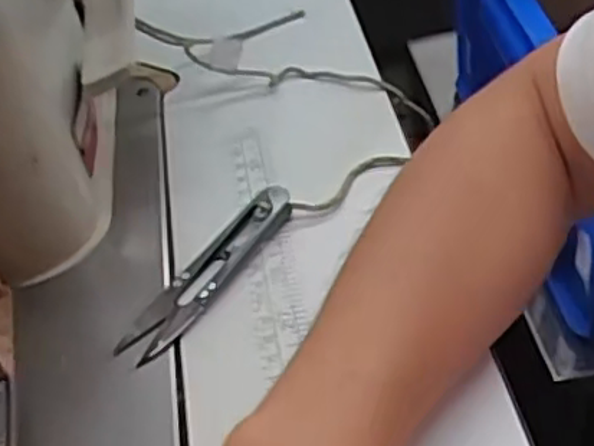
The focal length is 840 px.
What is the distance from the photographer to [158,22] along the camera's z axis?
62.1 centimetres

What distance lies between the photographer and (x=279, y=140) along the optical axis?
0.440 metres

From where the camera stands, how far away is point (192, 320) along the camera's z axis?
348 mm

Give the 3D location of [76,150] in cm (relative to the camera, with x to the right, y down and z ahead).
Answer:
(-10.0, -3.3, 38.3)

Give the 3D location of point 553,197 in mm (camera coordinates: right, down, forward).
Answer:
(98, -10, 324)

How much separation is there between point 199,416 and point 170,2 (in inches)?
14.90

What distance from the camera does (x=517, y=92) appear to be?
0.343 m

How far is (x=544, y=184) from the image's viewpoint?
32.5 centimetres

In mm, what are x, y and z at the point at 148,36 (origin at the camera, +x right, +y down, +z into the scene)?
(-81, -102, 461)

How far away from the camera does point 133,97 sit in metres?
0.477

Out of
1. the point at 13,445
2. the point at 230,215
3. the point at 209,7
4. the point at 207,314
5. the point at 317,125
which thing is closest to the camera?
the point at 13,445

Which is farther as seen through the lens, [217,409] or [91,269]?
[91,269]

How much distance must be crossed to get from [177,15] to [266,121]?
0.208 metres

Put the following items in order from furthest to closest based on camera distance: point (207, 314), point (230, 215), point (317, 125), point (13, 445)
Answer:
point (317, 125)
point (230, 215)
point (207, 314)
point (13, 445)

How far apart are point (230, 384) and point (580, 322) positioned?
0.362 m

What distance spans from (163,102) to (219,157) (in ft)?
0.218

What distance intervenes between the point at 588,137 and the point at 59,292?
0.231 metres

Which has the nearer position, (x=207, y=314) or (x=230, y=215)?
(x=207, y=314)

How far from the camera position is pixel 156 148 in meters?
0.439

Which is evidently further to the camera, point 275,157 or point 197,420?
point 275,157

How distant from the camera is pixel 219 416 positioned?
0.319 m

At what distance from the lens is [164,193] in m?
0.413

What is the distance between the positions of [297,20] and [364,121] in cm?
11.1
